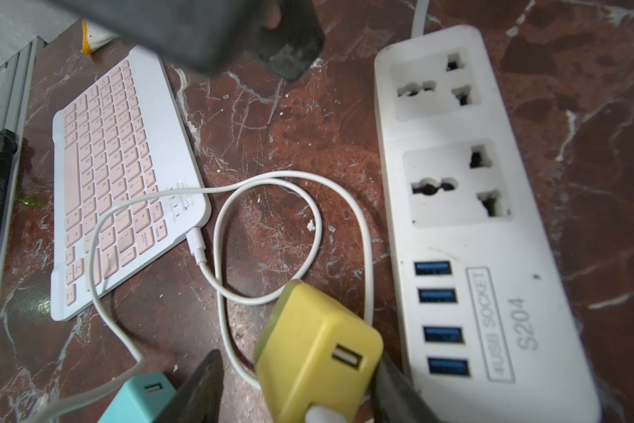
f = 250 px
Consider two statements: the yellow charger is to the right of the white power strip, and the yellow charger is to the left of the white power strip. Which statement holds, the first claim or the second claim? The second claim
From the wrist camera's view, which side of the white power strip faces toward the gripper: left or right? Left
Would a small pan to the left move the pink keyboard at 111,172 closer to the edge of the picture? No
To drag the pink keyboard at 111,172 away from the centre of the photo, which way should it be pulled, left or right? Left
